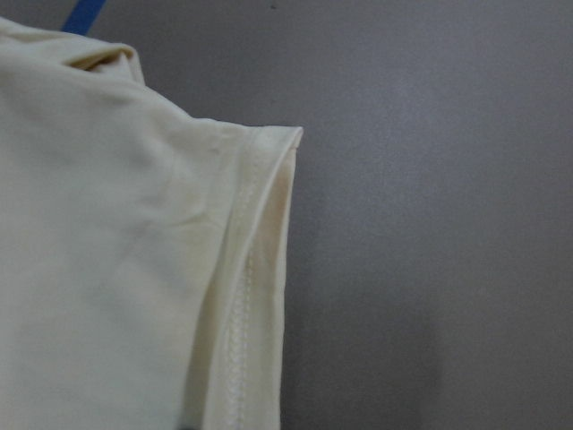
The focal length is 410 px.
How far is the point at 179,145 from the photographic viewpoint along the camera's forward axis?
0.165 metres

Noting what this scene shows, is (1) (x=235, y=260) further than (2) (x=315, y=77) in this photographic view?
No

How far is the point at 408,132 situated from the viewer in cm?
19.7

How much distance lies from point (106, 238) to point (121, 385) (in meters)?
0.051

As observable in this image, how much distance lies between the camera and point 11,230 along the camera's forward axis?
14.6 cm

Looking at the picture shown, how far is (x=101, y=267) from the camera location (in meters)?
0.147

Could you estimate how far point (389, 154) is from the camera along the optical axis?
191mm

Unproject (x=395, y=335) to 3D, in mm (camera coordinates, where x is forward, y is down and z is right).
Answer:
(170, 50, 44)

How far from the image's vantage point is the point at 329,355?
0.163 meters

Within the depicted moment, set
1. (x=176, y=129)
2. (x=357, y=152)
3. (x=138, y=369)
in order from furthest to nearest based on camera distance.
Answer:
(x=357, y=152) > (x=176, y=129) > (x=138, y=369)

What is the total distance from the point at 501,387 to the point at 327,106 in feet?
0.469

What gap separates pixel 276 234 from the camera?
0.536 feet

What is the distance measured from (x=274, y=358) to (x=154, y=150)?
92 mm

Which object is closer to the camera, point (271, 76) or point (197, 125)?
point (197, 125)

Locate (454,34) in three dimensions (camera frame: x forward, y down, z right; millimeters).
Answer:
(217, -94, 88)

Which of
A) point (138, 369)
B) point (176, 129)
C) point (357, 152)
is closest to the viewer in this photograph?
point (138, 369)

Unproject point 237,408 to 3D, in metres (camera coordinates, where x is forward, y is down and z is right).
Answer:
(0.144, 0.068, -0.017)

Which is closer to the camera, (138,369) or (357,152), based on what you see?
(138,369)

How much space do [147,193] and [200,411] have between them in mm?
81

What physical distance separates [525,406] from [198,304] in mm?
142

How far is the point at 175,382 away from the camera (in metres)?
0.143

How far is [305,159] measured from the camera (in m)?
0.183

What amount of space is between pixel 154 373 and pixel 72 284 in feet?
0.137
